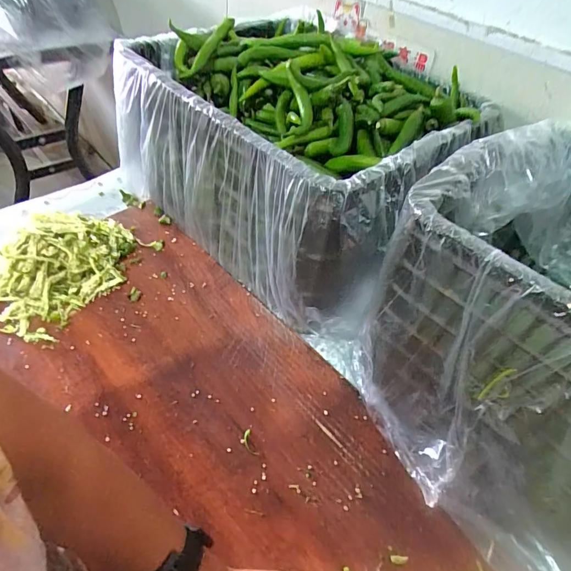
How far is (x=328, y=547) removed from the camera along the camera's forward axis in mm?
417

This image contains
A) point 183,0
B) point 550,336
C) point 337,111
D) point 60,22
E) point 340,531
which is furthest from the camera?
point 60,22

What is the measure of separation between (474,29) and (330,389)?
1.789ft

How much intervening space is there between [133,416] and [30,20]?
3.543ft

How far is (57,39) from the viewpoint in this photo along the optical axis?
103.7 centimetres

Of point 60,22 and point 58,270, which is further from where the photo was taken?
point 60,22

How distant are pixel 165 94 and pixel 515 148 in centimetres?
43.3

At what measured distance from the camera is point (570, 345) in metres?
0.310

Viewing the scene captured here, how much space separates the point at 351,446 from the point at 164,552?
0.783 ft

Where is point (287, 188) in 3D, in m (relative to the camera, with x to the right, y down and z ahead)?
(0.002, -0.104, 0.427)

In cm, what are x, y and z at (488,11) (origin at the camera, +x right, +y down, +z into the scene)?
(34.0, -45.9, 67.0)

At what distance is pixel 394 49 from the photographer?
0.654 m

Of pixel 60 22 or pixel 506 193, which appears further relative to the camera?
pixel 60 22

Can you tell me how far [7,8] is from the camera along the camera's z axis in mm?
983

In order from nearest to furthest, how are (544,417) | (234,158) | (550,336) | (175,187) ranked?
(550,336), (544,417), (234,158), (175,187)

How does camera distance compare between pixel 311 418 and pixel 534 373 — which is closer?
pixel 534 373

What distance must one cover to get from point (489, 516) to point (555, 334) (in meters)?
0.243

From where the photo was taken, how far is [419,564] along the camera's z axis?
414mm

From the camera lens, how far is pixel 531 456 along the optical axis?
401 millimetres

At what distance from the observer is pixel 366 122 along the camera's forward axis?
534mm

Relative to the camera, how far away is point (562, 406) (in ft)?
1.133

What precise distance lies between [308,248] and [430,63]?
0.413 metres

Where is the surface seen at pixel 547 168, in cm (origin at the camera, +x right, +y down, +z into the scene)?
(31.4, -14.0, 48.0)
